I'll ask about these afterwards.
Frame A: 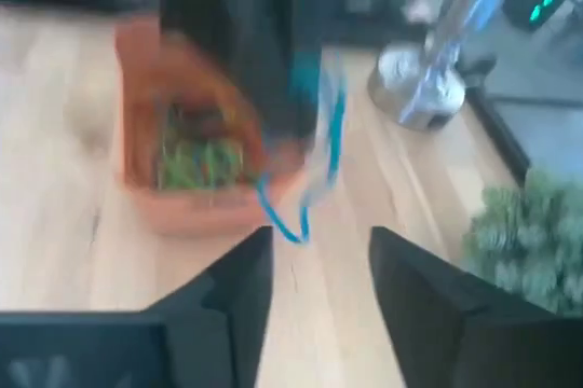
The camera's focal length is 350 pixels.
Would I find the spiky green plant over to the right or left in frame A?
right
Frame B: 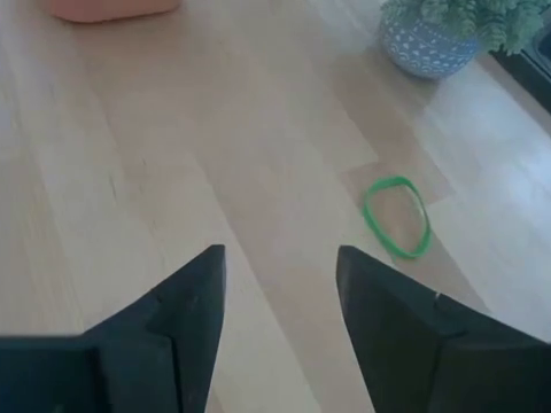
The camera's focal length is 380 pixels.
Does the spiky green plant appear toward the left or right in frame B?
right
